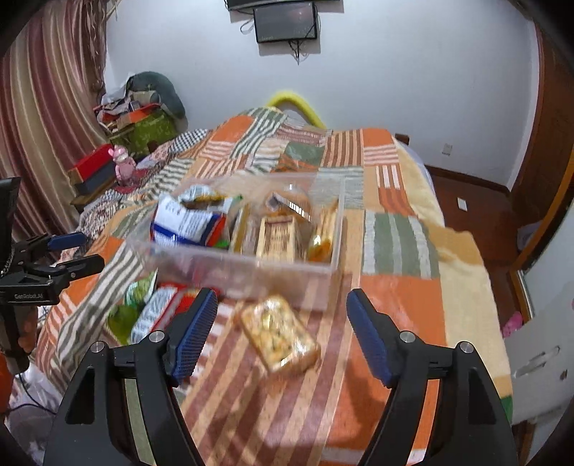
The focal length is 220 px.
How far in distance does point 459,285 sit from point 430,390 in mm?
136

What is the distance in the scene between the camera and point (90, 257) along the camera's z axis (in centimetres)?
14.5

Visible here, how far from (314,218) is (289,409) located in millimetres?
202

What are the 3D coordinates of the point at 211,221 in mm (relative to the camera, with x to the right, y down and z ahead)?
(-78, -19, 242)

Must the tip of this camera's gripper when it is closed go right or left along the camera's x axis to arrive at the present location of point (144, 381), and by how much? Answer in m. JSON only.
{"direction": "left", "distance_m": 0.043}

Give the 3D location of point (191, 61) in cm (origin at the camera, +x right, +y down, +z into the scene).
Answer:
(-66.9, -133.1, 117.3)

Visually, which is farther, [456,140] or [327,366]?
[456,140]

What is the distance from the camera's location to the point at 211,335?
0.653 ft

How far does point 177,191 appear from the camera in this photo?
1.054 feet

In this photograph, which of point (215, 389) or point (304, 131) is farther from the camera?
point (304, 131)

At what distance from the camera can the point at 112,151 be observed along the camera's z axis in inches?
33.81

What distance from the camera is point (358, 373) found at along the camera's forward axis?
155mm

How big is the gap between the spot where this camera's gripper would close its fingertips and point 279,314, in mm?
61

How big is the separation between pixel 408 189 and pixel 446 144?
1.403 metres

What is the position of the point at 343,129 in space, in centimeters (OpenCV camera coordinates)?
(45.3, -78.1, 141.9)

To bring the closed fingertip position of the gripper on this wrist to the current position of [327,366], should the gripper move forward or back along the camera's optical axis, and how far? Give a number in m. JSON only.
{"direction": "forward", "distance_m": 0.037}

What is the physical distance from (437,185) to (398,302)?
1621 millimetres

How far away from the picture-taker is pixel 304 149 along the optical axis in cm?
60.7

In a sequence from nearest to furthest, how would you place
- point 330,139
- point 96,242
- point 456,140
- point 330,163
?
point 96,242 < point 330,163 < point 330,139 < point 456,140

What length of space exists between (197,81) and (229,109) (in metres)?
0.372

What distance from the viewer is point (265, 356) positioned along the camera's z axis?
0.510ft

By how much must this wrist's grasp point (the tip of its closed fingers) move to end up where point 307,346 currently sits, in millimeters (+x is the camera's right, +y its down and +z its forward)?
(20, 48, 28)

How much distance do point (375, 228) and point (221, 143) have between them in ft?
2.037

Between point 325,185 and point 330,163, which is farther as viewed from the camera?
point 330,163

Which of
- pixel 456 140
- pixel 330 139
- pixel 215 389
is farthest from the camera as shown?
pixel 456 140

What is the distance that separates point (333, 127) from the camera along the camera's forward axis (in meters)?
1.429

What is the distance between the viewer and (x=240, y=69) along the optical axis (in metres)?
1.212
